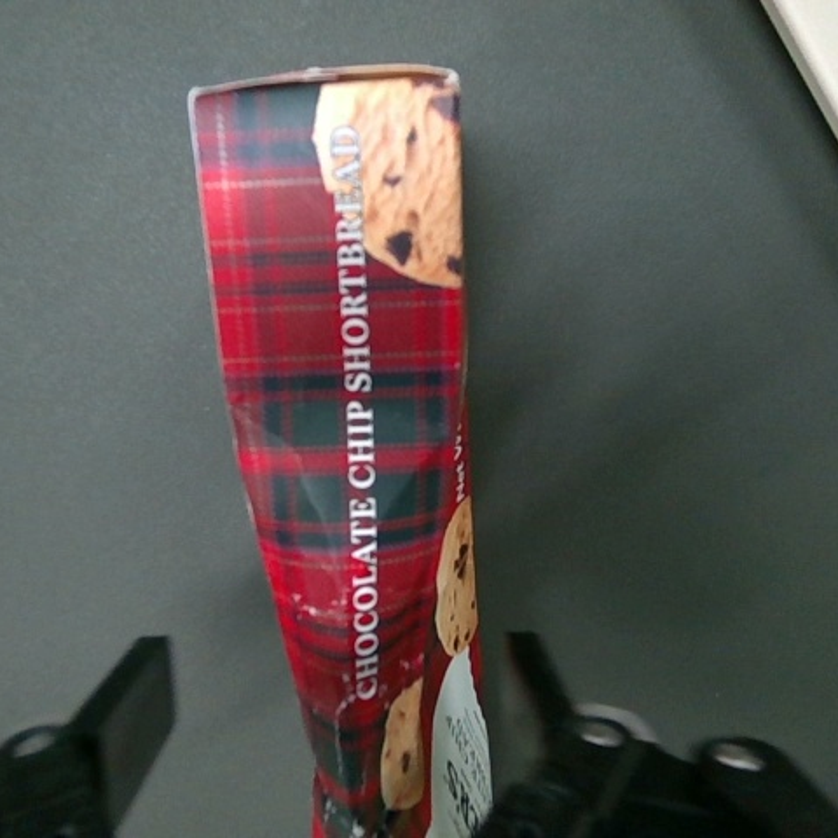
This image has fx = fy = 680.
- What lateral correction lines the TCP up with the box @ (353,384)?
- About 0.7 cm to the right, I think.
- In the wrist camera, up or down from the end effector centerline, how far is the box @ (353,384)?
- Nudge it 6.7 cm up.
- the depth at the box @ (353,384)?
- The depth is 11.4 cm.
